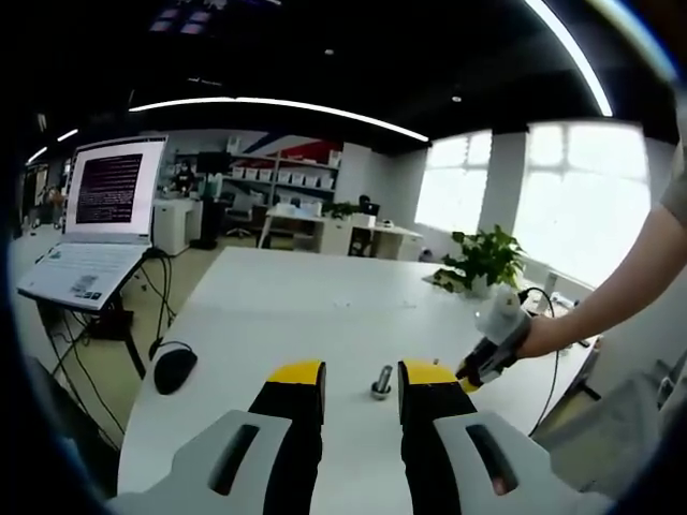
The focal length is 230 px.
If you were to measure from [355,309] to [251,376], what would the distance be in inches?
15.79

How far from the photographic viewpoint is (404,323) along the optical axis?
25.45 inches

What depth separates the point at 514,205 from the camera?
2.335 meters

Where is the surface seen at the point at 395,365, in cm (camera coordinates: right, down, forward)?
(8.0, 22.3, 45.1)

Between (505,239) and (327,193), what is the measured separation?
16.358 ft

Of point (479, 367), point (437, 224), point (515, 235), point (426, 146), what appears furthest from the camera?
point (426, 146)

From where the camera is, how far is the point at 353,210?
139.68 inches

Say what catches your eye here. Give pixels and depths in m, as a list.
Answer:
- stud (381, 381): 0.347 m

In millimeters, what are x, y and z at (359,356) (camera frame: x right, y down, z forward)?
(2, 205, 462)

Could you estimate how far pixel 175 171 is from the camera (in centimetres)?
382.6

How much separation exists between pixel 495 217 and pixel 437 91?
2094 millimetres

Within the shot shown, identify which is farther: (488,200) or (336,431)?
(488,200)

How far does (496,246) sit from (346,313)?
819mm

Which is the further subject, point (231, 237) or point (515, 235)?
point (231, 237)

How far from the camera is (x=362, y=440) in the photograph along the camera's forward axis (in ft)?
0.844

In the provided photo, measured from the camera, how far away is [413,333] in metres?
0.601

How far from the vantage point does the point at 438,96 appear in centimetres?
270.4

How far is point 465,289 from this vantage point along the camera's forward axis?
1.040m
